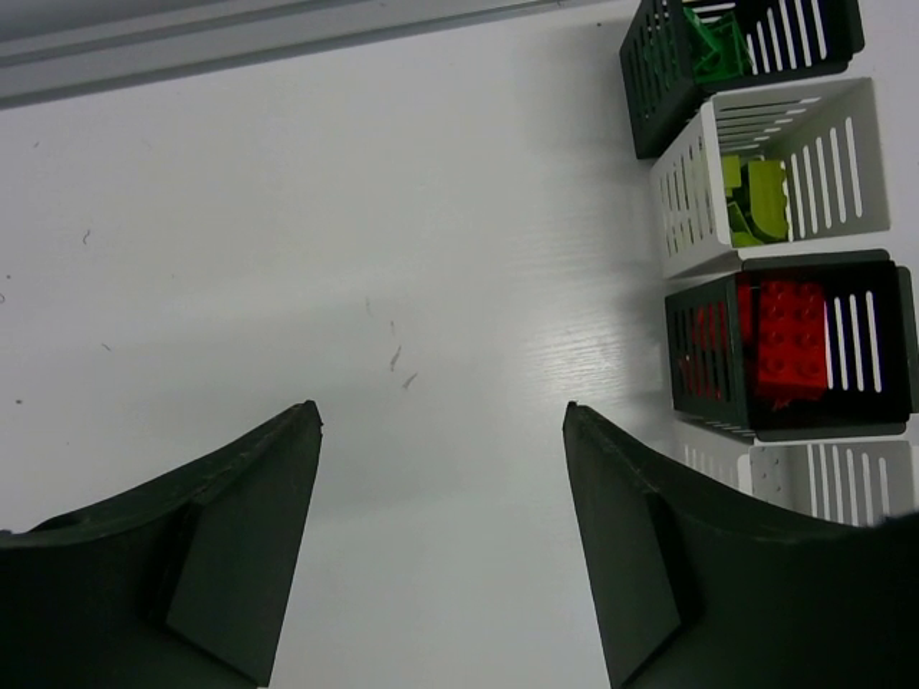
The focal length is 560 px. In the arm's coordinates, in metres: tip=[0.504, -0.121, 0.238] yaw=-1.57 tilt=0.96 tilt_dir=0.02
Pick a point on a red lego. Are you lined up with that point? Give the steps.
Red lego: pixel (793, 307)
Spot straight below the gripper: (465, 404)
Error right in the picture ≈ 0.180 m
Error up in the picture ≈ 0.052 m
Picture right, in the arm's axes = (cos(yaw), sin(yaw)) = (cos(-1.57), sin(-1.57)) = (0.001, -1.000)
Picture up, in the arm's axes = (-sin(yaw), cos(yaw)) = (1.000, 0.001)
Move = error right × picture right + error up × picture up = 0.180 × (0.001, -1.000) + 0.052 × (1.000, 0.001) = (0.052, -0.180) m
Goal = tip + move = (0.504, -0.121) + (0.052, -0.180) = (0.556, -0.301) m
Distance to move = √(0.052² + (-0.180)²) = 0.187 m
Lined up (within 0.02 m)? 0.187 ≥ 0.02, so no
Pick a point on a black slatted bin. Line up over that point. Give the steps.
Black slatted bin: pixel (687, 50)
Spot straight below the gripper: (465, 404)
Error right in the picture ≈ 0.110 m
Error up in the picture ≈ 0.168 m
Picture right, in the arm's axes = (cos(yaw), sin(yaw)) = (cos(-1.57), sin(-1.57)) = (0.001, -1.000)
Picture up, in the arm's axes = (-sin(yaw), cos(yaw)) = (1.000, 0.001)
Move = error right × picture right + error up × picture up = 0.110 × (0.001, -1.000) + 0.168 × (1.000, 0.001) = (0.168, -0.110) m
Goal = tip + move = (0.504, -0.121) + (0.168, -0.110) = (0.672, -0.231) m
Distance to move = √(0.168² + (-0.110)²) = 0.201 m
Lined up already (within 0.02 m)? 0.201 ≥ 0.02, so no
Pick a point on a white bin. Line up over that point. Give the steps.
White bin: pixel (814, 125)
Spot straight below the gripper: (465, 404)
Error right in the picture ≈ 0.194 m
Error up in the picture ≈ 0.151 m
Picture right, in the arm's axes = (cos(yaw), sin(yaw)) = (cos(-1.57), sin(-1.57)) = (0.001, -1.000)
Picture up, in the arm's axes = (-sin(yaw), cos(yaw)) = (1.000, 0.001)
Move = error right × picture right + error up × picture up = 0.194 × (0.001, -1.000) + 0.151 × (1.000, 0.001) = (0.151, -0.194) m
Goal = tip + move = (0.504, -0.121) + (0.151, -0.194) = (0.655, -0.315) m
Distance to move = √(0.151² + (-0.194)²) = 0.246 m
Lined up already (within 0.02 m)? 0.246 ≥ 0.02, so no
